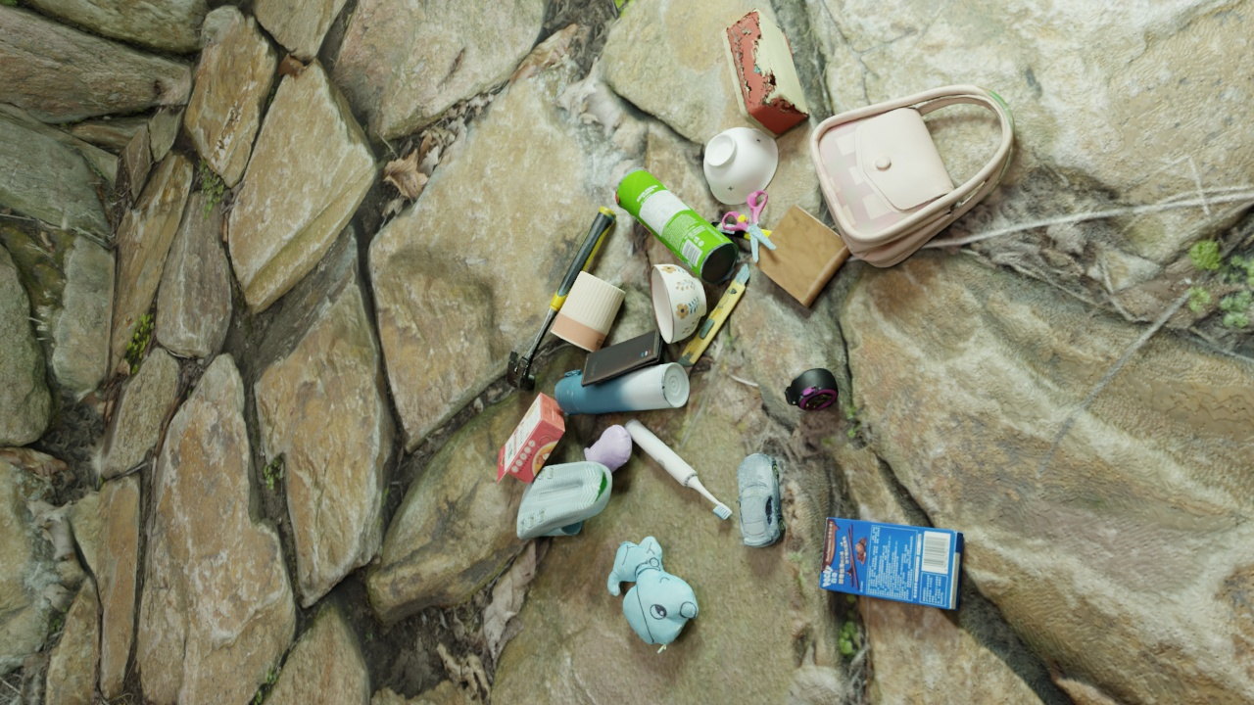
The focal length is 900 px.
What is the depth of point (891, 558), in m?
1.01
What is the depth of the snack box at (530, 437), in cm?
139.5
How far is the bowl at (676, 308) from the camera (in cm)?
127.9
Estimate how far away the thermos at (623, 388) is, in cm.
132.6
